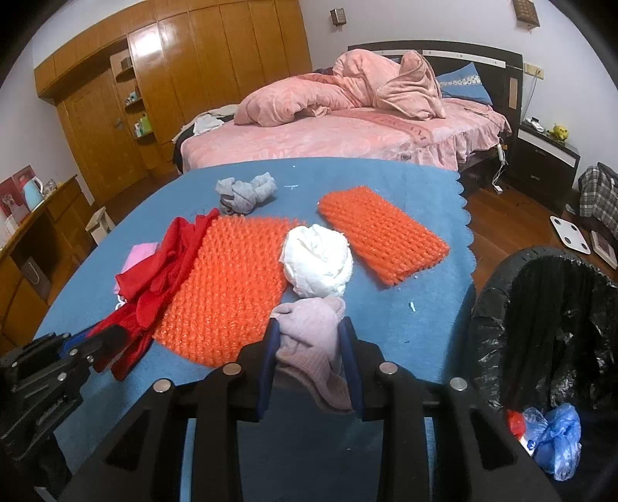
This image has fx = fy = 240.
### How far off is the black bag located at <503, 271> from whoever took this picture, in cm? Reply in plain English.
In camera coordinates, the black bag located at <503, 271> has a depth of 13.8 cm.

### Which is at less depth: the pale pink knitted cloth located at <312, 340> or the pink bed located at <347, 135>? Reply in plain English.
Of the pale pink knitted cloth located at <312, 340> and the pink bed located at <347, 135>, the camera is closer to the pale pink knitted cloth.

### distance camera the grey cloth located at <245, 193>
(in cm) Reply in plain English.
The range from the camera to the grey cloth located at <245, 193> is 26.1 cm.

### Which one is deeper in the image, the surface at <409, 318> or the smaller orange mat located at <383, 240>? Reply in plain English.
Of the smaller orange mat located at <383, 240> and the surface at <409, 318>, the one sitting further away is the smaller orange mat located at <383, 240>.

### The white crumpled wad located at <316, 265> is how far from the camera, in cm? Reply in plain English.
Seen from the camera, the white crumpled wad located at <316, 265> lies at a depth of 15.4 cm.

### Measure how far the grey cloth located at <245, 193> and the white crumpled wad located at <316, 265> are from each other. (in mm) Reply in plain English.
A straight line from the grey cloth located at <245, 193> to the white crumpled wad located at <316, 265> would be 157 mm long.

